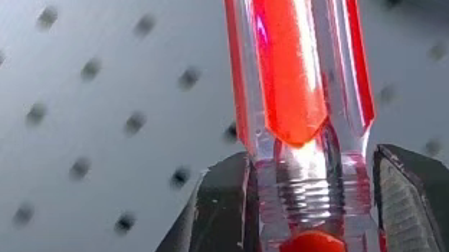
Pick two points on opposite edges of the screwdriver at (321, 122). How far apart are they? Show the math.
Actual size ~ 2.5 cm
Edges: (238, 131), (373, 118)
Apparent size = sqrt((373 - 238)**2 + (131 - 118)**2) = 136 px
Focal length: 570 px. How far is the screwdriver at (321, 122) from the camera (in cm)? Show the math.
Depth = focal length * actual size / apparent size = 570 * 2.5 / 136 = 10.5 cm
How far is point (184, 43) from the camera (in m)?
0.193
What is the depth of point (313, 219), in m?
0.097
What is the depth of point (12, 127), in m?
0.190
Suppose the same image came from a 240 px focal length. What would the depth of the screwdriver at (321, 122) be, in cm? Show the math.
Depth = focal length * actual size / apparent size = 240 * 2.5 / 136 = 4.4 cm
